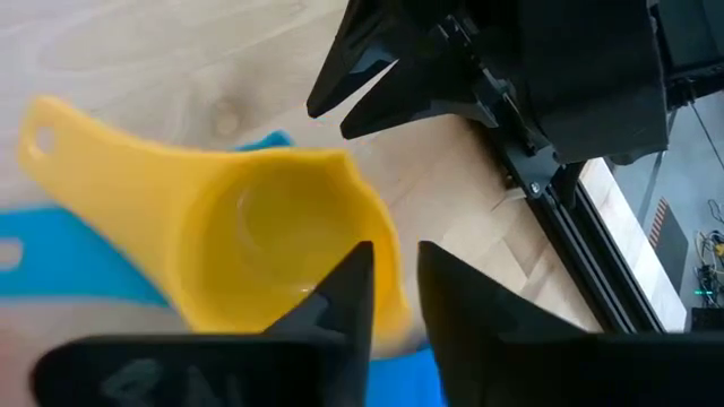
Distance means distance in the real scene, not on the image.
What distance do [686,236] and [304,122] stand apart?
3873 millimetres

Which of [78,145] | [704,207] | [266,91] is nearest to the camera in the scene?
[78,145]

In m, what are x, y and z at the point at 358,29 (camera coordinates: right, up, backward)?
(-0.001, 0.077, -0.164)

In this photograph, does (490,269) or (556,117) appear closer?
(556,117)

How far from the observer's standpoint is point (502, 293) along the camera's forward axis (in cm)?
7.5

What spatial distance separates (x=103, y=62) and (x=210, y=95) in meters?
0.053

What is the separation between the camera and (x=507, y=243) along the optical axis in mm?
336

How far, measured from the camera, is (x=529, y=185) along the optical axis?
0.333 meters

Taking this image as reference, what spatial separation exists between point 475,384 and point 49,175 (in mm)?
193

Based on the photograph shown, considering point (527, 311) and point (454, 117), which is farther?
point (454, 117)

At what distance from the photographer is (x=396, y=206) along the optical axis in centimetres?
27.4

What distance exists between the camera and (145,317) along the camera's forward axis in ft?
0.575

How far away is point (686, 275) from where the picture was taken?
284.2 cm

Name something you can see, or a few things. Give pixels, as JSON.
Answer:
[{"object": "yellow cup", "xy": [260, 226]}]

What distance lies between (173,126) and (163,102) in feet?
0.046

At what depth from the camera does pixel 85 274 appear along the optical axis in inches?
6.55

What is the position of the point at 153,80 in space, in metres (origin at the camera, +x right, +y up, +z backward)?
(-0.113, 0.067, -0.199)

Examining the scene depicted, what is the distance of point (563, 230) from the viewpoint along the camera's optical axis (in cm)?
36.2
